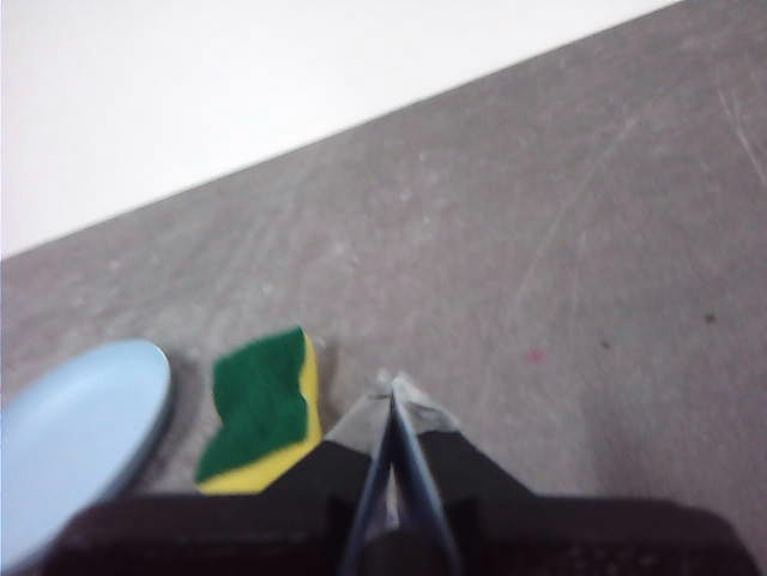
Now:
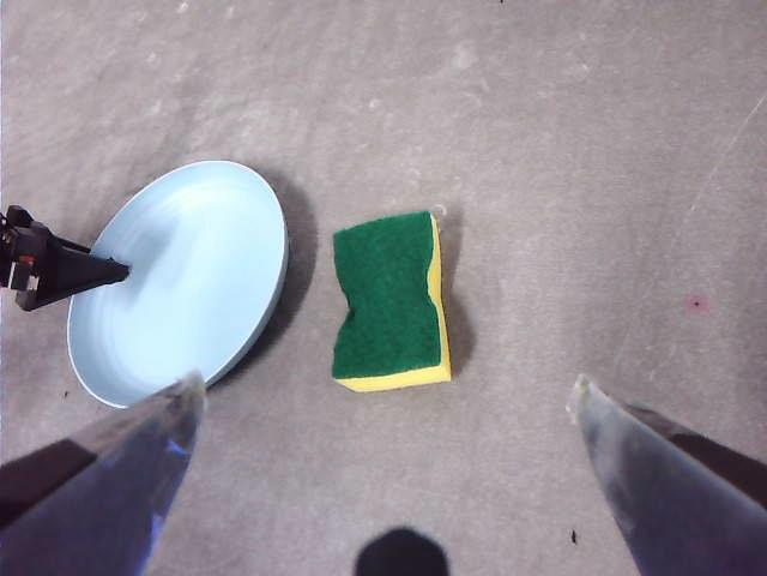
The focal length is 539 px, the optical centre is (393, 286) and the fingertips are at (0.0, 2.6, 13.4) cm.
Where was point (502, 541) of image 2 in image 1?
out of view
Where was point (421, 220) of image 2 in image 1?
[294, 334]
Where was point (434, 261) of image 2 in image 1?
[305, 364]
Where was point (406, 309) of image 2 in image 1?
[276, 402]
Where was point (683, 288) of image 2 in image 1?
[523, 349]
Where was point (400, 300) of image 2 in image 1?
[270, 397]
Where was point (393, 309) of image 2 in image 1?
[263, 405]
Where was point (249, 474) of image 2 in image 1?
out of view
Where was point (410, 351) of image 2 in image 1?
[276, 432]
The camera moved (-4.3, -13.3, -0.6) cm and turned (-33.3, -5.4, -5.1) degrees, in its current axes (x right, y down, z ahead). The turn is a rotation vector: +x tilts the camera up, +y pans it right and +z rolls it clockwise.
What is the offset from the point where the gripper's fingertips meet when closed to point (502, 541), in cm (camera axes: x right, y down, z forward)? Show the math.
Same point in image 1: out of view, so can't triangulate
Depth by eye ≈ 27.2 cm
Right of the camera = (x − centre x) × depth ÷ focal length = (502 − 393) × 27.2 ÷ 539 = 5.5 cm
Down from the camera = (y − centre y) × depth ÷ focal length = (541 − 286) × 27.2 ÷ 539 = 12.9 cm
From the fingertips = (right, down, depth) − fingertips = (5.5, 12.9, 27.2) − (0.0, 2.6, 13.4) = (5.5, 10.3, 13.8) cm
Is that point where the fingertips would close? no
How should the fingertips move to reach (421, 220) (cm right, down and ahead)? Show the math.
Same point in image 1: (294, 334)
Lens distortion: small
With the camera's turn undone = (294, 334) rotated by (33.3, 5.4, 5.1) degrees = (349, -10)
Shift in y = -10 − 220 = -230 px
Pixels from centre = -10 − 286 = -296 px
Depth = (focal length × move down − pixels from centre × move ahead) ÷ shift = (539 × (-13.3) − (-296) × (-0.6)) ÷ (-230) = (-7168.7 − 177.6) ÷ (-230) = -7346.3 ÷ (-230) = 31.9 cm
Right of the camera = (x − centre x) × depth ÷ focal length = (421 − 393) × 31.9 ÷ 539 = 1.7 cm
Down from the camera = (y − centre y) × depth ÷ focal length = (220 − 286) × 31.9 ÷ 539 = -3.9 cm
From the fingertips = (right, down, depth) − fingertips = (1.7, -3.9, 31.9) − (0.0, 2.6, 13.4) = (1.7, -6.5, 18.5) cm
Is that point where the fingertips would close? no
